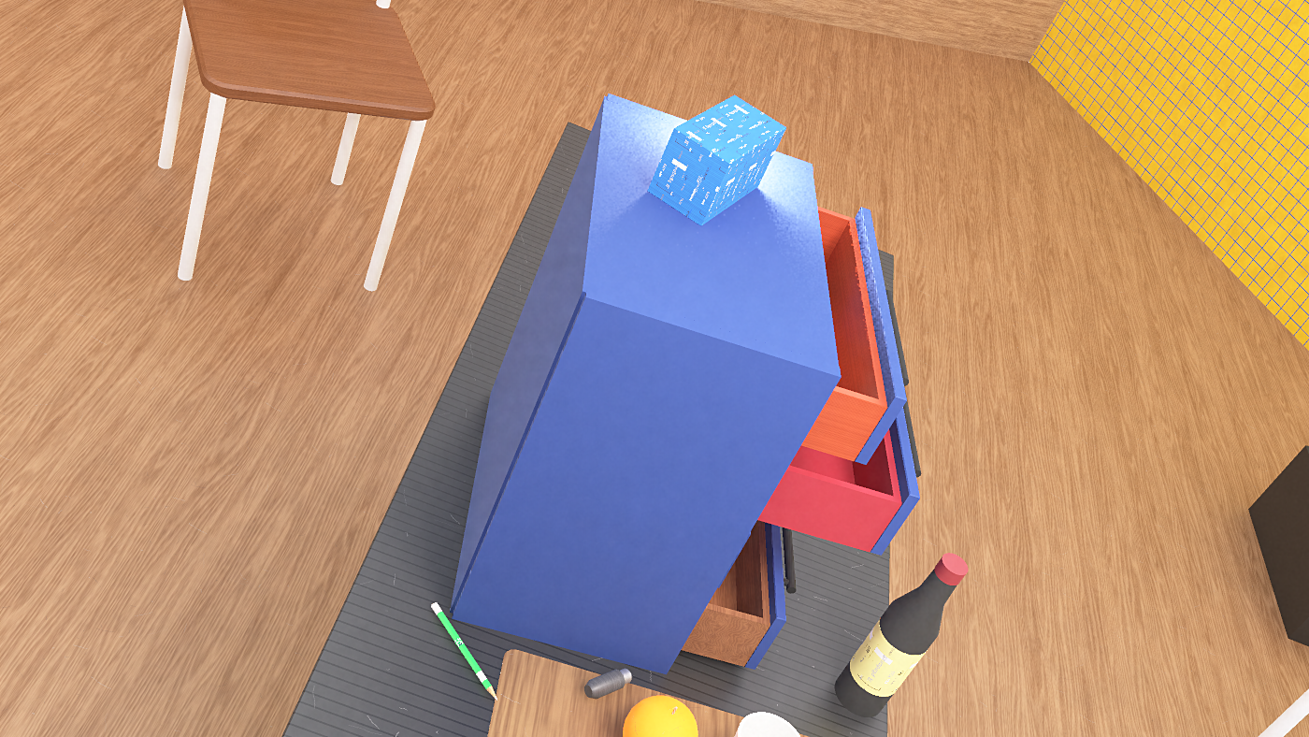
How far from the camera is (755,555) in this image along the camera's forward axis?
61.27 inches

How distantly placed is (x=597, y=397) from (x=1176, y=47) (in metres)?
4.251

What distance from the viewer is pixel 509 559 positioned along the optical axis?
1371mm

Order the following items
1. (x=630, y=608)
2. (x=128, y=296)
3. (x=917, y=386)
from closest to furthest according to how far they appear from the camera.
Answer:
(x=630, y=608) < (x=128, y=296) < (x=917, y=386)

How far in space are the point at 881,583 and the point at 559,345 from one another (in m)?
0.686

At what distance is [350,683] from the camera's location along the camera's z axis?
52.15 inches

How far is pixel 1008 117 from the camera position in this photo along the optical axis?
4955mm

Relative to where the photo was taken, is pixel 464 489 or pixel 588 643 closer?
pixel 588 643

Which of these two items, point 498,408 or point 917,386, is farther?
point 917,386

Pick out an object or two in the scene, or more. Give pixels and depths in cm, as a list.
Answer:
- pencil (463, 649): 139.4 cm
- plug (607, 683): 141.0 cm

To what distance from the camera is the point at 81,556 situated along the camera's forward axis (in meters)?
2.145

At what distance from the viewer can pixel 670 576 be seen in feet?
4.530

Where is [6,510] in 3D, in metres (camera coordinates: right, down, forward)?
(-1.028, 0.225, 2.160)

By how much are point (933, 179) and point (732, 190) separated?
3.115m

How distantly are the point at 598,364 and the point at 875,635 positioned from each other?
0.495m

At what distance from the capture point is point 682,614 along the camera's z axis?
141.5cm

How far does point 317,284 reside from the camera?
2.850 meters

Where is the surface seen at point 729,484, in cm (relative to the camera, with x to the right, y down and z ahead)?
(7.2, 11.0, 130.0)
